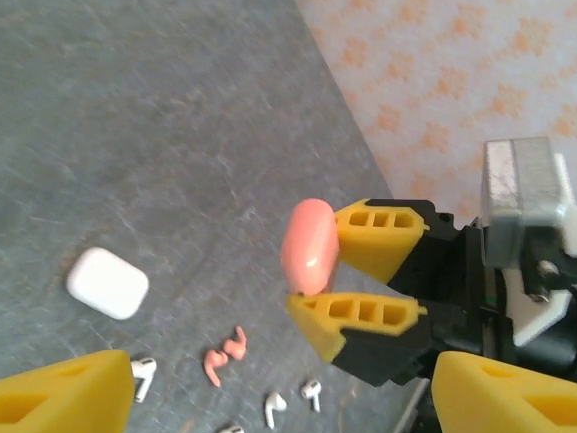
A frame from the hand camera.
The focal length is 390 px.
Q: Tell me which of pixel <539, 250> and pixel <370, 396> sits nearer to the lens.
A: Pixel <539, 250> is in front.
Q: Let me know the depth of pixel <283, 367>.
A: Estimated at 42.0 centimeters.
Q: Find the distance between pixel <310, 185> and the camera.
A: Pixel <310, 185> sits about 56.4 centimeters away.
Q: How far off is pixel <271, 277> from whoever took this picture?
A: It's 45.3 centimeters away.
Q: Pixel <478, 27> further away than pixel <406, 222>? Yes or no?
A: yes
